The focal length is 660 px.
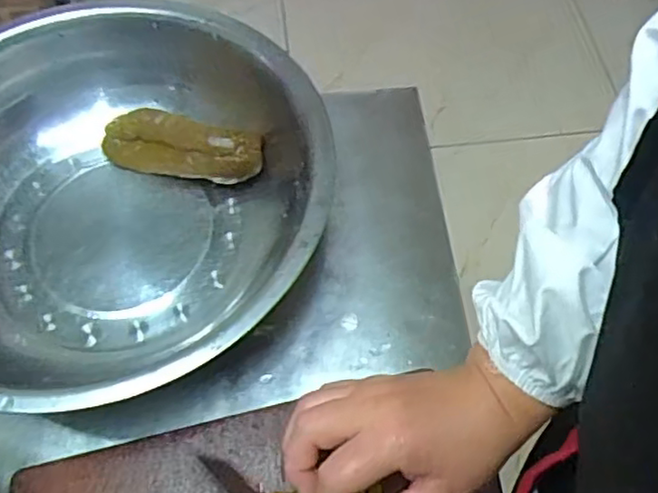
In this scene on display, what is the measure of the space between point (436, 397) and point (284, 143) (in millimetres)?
261

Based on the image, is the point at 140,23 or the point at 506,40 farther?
the point at 506,40

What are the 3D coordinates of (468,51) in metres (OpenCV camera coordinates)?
(0.398, -0.559, 1.883)

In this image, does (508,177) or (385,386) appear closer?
(385,386)

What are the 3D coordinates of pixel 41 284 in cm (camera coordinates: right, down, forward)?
(-21.9, 2.9, 50.1)

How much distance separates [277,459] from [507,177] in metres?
1.176

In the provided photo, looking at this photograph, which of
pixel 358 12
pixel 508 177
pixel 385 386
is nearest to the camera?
pixel 385 386

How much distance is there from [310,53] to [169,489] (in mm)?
1536

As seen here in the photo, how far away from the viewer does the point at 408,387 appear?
0.371 meters

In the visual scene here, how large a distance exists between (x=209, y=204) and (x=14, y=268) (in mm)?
157

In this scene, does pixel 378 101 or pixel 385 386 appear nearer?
pixel 385 386

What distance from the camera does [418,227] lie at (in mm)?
527

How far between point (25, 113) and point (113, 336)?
0.191 meters

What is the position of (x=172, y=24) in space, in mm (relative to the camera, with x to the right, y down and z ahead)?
(-126, -180, 532)

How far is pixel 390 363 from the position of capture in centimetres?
46.9

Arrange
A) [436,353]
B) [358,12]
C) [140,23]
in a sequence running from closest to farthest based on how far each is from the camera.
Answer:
[436,353]
[140,23]
[358,12]

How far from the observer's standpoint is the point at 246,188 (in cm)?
53.5

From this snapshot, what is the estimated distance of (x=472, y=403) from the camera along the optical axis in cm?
35.4

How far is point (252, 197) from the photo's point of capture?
0.532 m

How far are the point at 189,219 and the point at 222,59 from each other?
0.130 metres

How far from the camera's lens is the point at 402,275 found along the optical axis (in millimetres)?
502

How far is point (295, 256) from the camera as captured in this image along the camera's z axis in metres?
0.415

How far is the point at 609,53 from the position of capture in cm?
182.6
